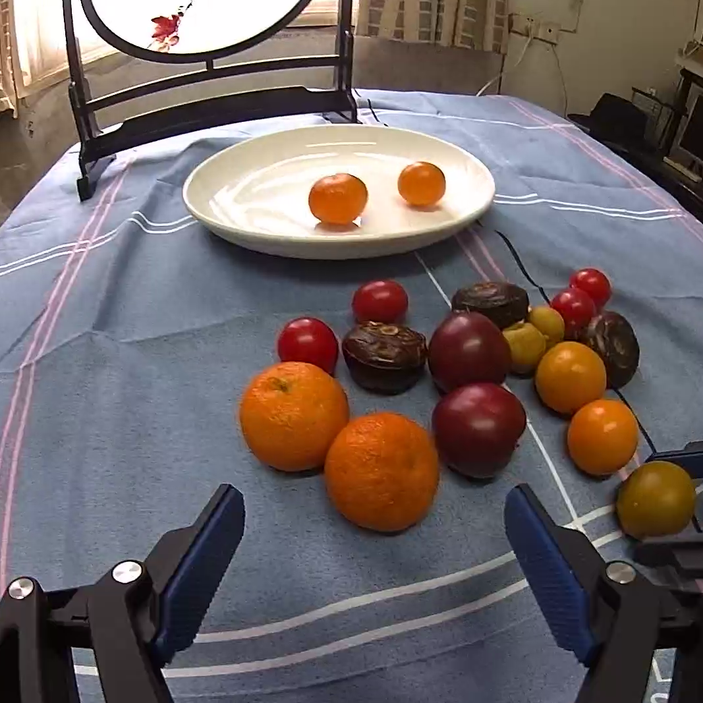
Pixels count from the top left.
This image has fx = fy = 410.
1. How far from the camera would you say the white plate at column 248, row 192 is? Answer in a sentence.
The white plate at column 248, row 192 has a depth from the camera of 12.2in.
2. the dark brown wrinkled fruit at column 384, row 356 how wide
Answer in a sentence.
From the image, the width of the dark brown wrinkled fruit at column 384, row 356 is estimated at 1.5in.
3. Estimate the true distance between the dark brown wrinkled fruit at column 384, row 356 and the white plate at column 248, row 192. Answer in a sentence.
Between the dark brown wrinkled fruit at column 384, row 356 and the white plate at column 248, row 192, the distance is 9.0in.
